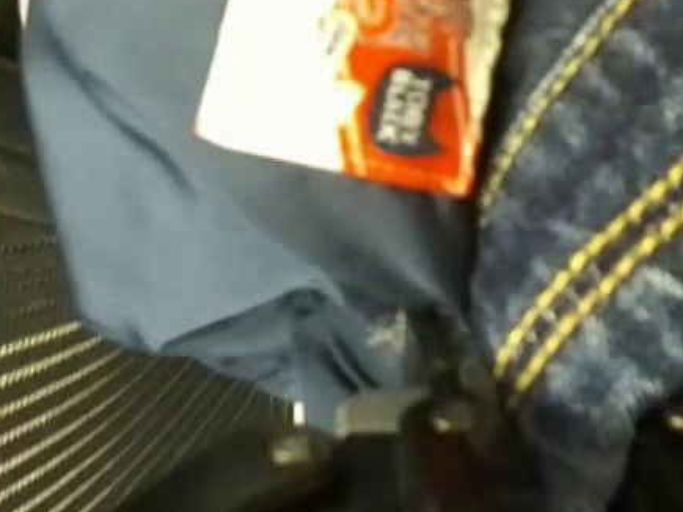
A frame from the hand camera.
Operator: Of the two, pixel <534, 43> and pixel <653, 476>, which is closest to the camera?
Robot: pixel <653, 476>
Operator: whats closer to the camera pixel <11, 19> or pixel <190, 504>
Robot: pixel <190, 504>
Operator: Which has the larger depth value, pixel <660, 478> or pixel <441, 318>?
Robot: pixel <441, 318>
Operator: How far away from the viewer does pixel <556, 29> sit (mm)? A rough figure will do. Say it as you would aloud.
Robot: one hundred forty-five millimetres
Operator: Between pixel <556, 29> and pixel <190, 504>, how far is it (mm)? A rough figure will do. Say it as you would aloud.
Robot: seventy-four millimetres
